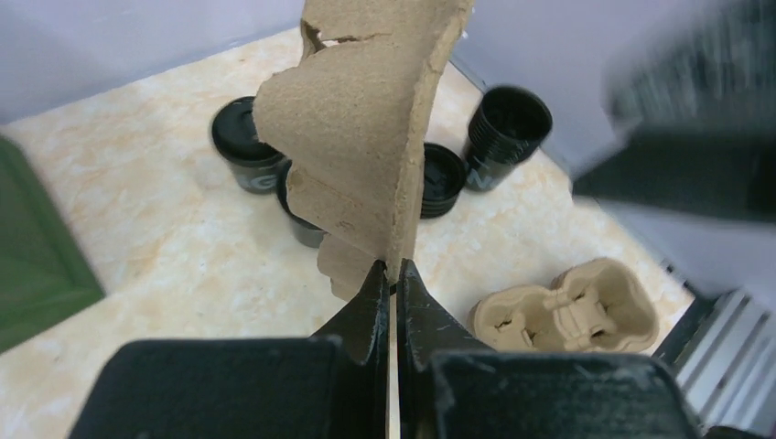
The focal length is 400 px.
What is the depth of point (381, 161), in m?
0.120
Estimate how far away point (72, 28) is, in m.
0.455
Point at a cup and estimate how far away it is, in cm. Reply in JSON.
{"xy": [510, 123], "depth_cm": 47.5}
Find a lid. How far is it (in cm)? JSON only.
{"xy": [443, 169], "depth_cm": 50.7}
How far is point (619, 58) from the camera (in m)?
0.532
